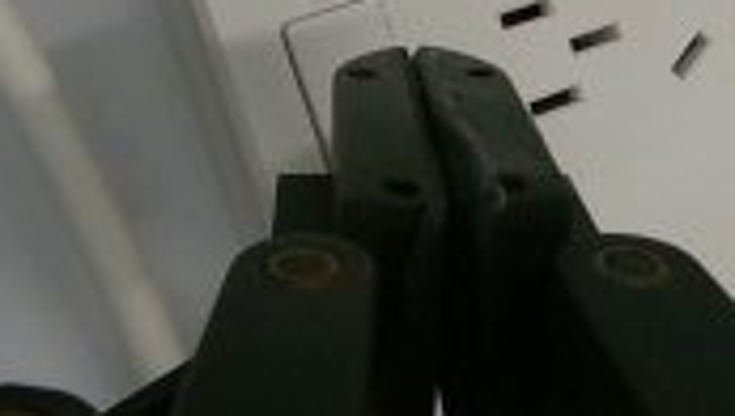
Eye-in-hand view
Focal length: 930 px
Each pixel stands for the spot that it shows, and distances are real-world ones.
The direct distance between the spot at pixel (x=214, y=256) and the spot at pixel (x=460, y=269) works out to 6.5 centimeters.
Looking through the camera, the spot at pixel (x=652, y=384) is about 6.2 centimeters away.
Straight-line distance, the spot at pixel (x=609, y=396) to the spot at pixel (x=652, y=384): 0.5 centimeters.
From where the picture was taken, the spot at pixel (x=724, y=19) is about 13.3 centimeters away.
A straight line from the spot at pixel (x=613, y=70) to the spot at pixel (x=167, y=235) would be 6.8 centimeters long.
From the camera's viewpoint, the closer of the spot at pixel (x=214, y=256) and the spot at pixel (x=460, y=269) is the spot at pixel (x=460, y=269).
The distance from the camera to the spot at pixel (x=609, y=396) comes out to 6.6 centimeters.
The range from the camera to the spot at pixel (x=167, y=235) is 13.5 centimeters.
